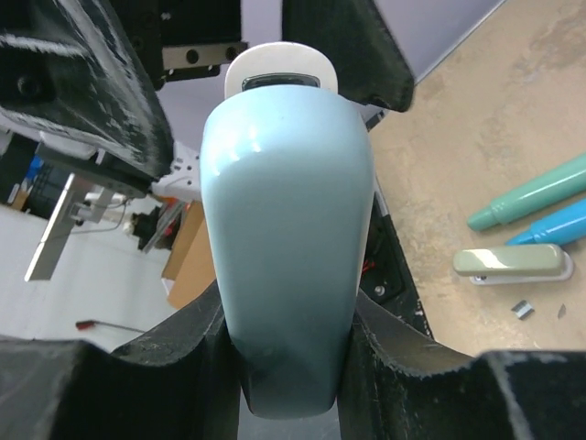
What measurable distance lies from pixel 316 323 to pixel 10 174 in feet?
4.194

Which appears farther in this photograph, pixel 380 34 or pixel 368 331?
pixel 380 34

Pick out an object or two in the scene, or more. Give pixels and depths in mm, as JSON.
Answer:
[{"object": "blue stapler", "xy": [287, 211], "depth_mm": 61}]

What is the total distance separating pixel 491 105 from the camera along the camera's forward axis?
54.1 centimetres

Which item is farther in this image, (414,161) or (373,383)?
(414,161)

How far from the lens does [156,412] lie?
0.046 meters

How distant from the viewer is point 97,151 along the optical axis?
18.23 inches

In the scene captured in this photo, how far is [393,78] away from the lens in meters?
0.145

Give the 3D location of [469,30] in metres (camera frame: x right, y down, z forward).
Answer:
(0.289, -0.310, 0.650)

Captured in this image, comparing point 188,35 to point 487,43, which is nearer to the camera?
point 188,35

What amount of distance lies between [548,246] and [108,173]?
1.556 ft

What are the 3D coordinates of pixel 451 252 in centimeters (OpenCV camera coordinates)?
(20.3, 4.2, 50.6)

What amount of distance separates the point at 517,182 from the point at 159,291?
2771mm

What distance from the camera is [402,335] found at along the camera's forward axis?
7.9cm

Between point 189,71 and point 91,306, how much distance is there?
274.9 centimetres

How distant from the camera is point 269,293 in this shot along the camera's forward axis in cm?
7.3

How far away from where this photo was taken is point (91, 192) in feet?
3.967

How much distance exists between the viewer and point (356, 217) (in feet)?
0.210
